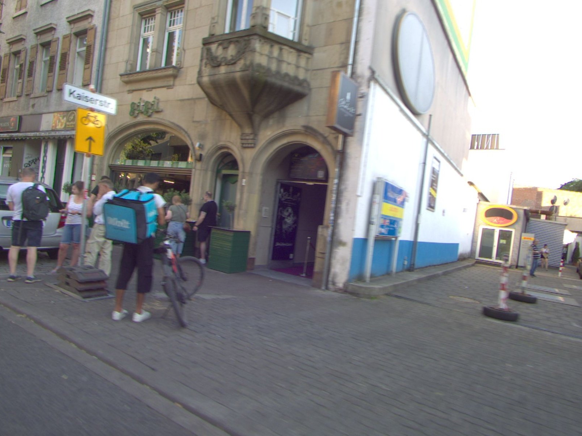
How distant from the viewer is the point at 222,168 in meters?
10.2

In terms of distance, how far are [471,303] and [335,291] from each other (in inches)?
119

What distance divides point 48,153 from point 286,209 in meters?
10.9

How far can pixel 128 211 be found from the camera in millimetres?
4088

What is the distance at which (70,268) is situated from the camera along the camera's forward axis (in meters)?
6.77

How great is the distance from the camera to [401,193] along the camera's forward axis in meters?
8.78

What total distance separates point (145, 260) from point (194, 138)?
6283mm

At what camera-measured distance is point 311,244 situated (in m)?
9.42

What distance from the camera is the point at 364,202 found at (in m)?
7.57

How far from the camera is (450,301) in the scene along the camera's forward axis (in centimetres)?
752

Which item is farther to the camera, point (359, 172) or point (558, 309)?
point (558, 309)

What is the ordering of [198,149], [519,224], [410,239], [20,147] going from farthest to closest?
[519,224] → [20,147] → [410,239] → [198,149]

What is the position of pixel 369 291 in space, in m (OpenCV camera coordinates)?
(1.60, 1.45, 7.18)

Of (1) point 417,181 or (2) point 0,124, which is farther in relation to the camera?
(2) point 0,124

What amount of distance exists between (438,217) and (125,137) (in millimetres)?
11446

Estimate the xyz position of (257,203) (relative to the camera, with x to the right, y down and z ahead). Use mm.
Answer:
(-816, -353, 9055)

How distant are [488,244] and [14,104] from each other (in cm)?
2593

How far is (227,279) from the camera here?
25.4ft

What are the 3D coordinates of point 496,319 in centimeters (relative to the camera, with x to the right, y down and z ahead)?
(375, 179, 626)

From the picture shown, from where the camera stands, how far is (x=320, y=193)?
11.6 metres

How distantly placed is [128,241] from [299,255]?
7.03 meters

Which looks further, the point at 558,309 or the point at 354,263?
the point at 558,309

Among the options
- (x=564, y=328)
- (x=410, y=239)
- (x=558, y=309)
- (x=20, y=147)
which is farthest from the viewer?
(x=20, y=147)
